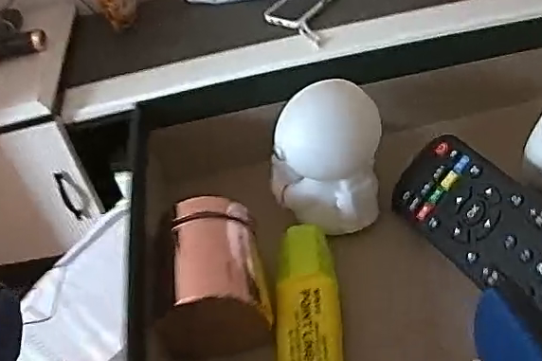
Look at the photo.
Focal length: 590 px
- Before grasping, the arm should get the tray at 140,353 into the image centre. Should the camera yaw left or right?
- Left.
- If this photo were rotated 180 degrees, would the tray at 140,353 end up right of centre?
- Yes.
